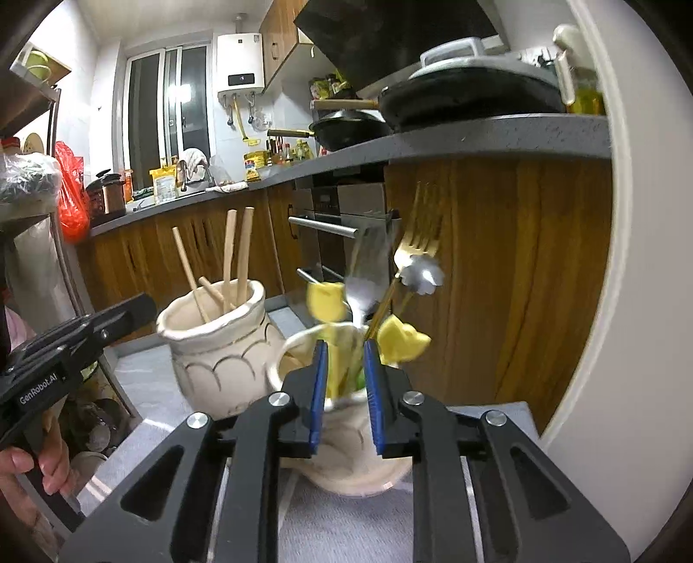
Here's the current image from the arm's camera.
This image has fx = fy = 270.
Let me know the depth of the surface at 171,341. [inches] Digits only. 5.2
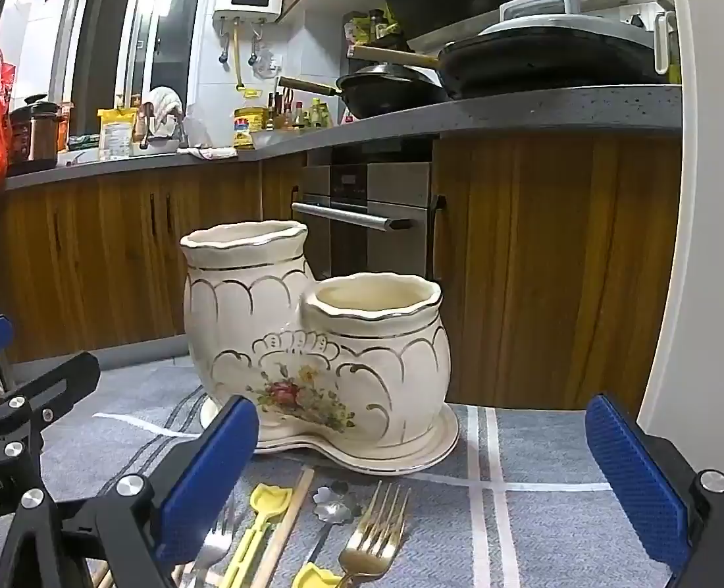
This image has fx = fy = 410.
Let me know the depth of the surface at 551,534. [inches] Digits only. 7.1
